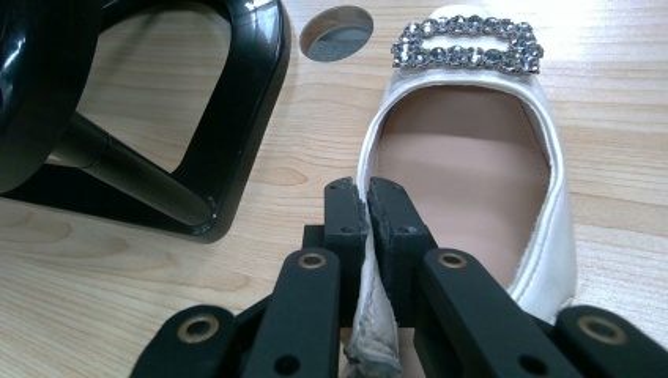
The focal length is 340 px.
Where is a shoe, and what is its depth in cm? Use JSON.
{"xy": [462, 144], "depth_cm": 16.2}
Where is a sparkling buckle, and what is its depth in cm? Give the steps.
Location: (515, 60)
Edge pixels: (399, 39), (541, 47)
Size in the image = √((541 - 399)² + (47 - 39)²) = 142 px
Actual size ≈ 5.0 cm
Distance = focal length · actual size / size in the image = 340 · 5.0 / 142 = 12.0 cm
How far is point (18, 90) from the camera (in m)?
0.09
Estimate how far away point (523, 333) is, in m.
0.05
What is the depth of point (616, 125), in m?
0.15
